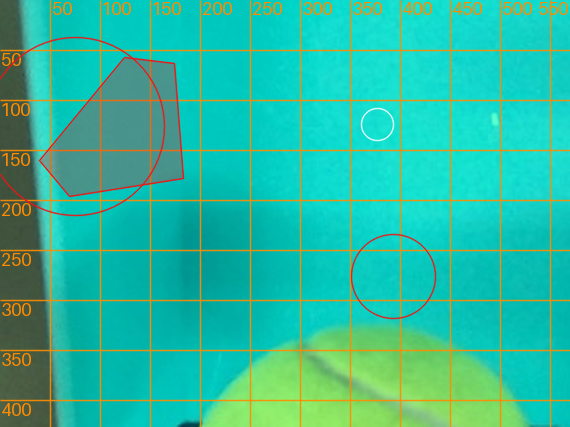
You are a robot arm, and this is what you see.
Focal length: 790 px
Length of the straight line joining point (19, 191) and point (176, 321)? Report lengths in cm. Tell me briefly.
My estimate is 7.3 centimeters.
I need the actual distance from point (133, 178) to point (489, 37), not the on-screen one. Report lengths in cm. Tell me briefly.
approx 12.8 centimeters
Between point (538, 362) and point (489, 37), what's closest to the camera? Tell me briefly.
Point (489, 37), I think.
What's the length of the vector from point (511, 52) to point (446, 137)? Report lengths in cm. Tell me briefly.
approx 3.9 centimeters
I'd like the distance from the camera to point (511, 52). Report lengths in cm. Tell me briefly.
Maybe 27.0 centimeters.
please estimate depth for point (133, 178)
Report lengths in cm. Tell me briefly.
Roughly 24.0 centimeters from the viewpoint.
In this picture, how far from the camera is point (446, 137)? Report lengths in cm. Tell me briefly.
Close to 28.4 centimeters.
